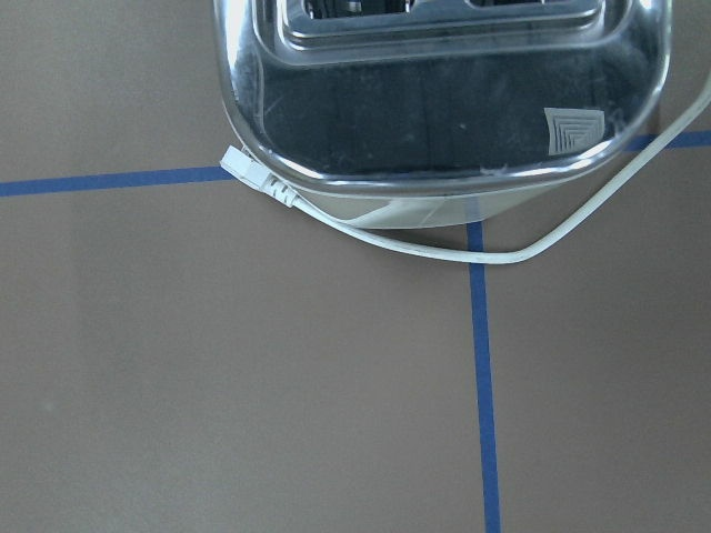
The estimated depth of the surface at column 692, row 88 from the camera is 33.7 centimeters.
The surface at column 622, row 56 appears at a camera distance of 16.3 centimeters.
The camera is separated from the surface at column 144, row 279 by 36.1 centimeters.
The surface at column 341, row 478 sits 35.2 centimeters from the camera.
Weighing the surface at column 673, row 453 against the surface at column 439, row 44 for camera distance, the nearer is the surface at column 439, row 44.
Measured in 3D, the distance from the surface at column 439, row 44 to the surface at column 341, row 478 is 28.7 centimeters.
